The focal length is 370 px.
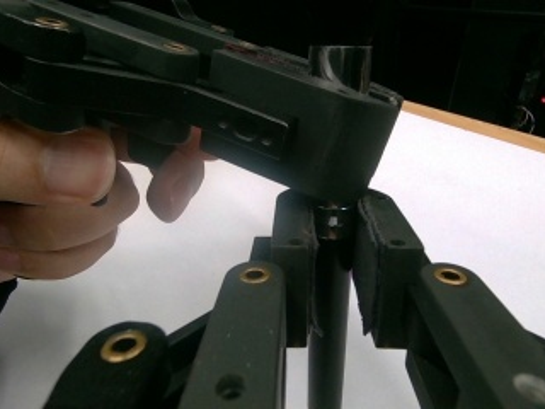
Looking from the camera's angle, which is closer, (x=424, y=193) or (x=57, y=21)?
(x=57, y=21)

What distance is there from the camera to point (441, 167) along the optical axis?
362 millimetres

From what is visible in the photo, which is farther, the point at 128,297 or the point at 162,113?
the point at 128,297

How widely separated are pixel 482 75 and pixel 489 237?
133.6 cm

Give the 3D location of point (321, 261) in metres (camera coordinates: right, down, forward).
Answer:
(0.012, 0.014, 0.092)

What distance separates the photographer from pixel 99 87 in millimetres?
77

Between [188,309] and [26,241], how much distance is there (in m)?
0.115

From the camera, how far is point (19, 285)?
0.257 meters

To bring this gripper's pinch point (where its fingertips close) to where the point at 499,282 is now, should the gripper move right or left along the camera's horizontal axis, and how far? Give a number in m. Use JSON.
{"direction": "right", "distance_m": 0.128}

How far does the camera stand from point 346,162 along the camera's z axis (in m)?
0.086

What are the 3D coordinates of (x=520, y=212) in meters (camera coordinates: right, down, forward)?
(0.202, 0.006, 0.286)

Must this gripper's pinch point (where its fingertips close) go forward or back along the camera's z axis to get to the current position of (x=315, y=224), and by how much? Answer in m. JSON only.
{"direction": "back", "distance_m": 0.023}

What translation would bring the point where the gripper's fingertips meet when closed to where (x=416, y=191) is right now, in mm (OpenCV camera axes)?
(113, -18, 213)

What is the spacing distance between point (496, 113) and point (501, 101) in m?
0.052

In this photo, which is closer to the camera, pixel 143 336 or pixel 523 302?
pixel 143 336

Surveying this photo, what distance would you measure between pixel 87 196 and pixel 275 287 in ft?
0.180

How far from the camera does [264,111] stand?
0.274 ft

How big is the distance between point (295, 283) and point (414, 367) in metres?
0.029

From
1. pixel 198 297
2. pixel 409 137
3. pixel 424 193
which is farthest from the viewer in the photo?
pixel 409 137

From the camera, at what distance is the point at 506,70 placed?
1333mm

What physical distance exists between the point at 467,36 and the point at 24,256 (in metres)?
1.469

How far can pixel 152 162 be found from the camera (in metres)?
0.129

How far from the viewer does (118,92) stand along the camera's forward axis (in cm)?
7.9

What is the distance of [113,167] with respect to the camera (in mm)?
96

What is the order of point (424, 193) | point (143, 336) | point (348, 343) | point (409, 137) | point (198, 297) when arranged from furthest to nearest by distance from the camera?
point (409, 137) → point (424, 193) → point (198, 297) → point (348, 343) → point (143, 336)

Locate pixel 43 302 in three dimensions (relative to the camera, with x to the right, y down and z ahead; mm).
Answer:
(-143, 62, 242)

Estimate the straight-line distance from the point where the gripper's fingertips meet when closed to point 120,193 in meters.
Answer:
0.079
